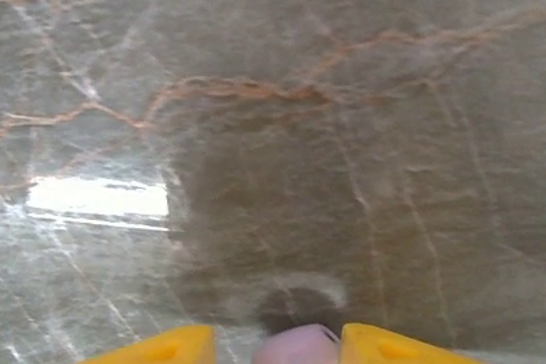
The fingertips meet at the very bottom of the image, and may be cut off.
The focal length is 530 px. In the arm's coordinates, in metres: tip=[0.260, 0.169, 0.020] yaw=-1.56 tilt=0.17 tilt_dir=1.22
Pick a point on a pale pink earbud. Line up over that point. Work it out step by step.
Pale pink earbud: pixel (295, 363)
Where the gripper would land: (279, 339)
Error right in the image ≈ 0.003 m
Error up in the image ≈ -0.003 m
Image right, in the arm's axes = (cos(yaw), sin(yaw)) = (cos(-1.56), sin(-1.56)) = (0.011, -1.000)
Image up, in the arm's axes = (-sin(yaw), cos(yaw)) = (1.000, 0.011)
Move = error right × image right + error up × image up = 0.003 × (0.011, -1.000) + (-0.003) × (1.000, 0.011) = (-0.003, -0.003) m
New position = tip + move = (0.260, 0.169) + (-0.003, -0.003) = (0.257, 0.166) m
Distance to move = √((-0.003)² + (-0.003)²) = 0.004 m
Lined up to begin with (within 0.02 m)? 0.004 < 0.02, so yes
